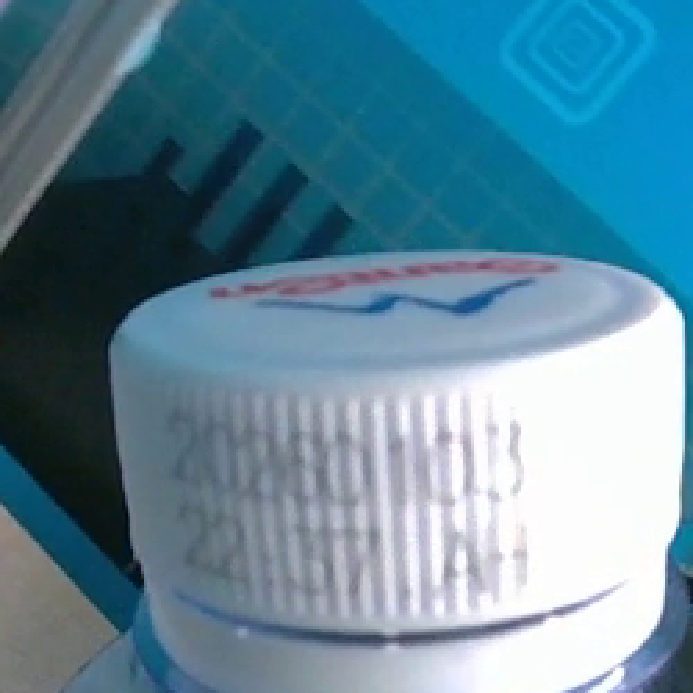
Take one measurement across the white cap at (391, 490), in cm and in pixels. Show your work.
Actual size ≈ 4.1 cm
Edges: (126, 490), (680, 490)
Size in the image = 680 − 126 = 554 px
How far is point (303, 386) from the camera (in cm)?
6.8
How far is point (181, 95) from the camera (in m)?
0.738
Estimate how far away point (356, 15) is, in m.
0.696
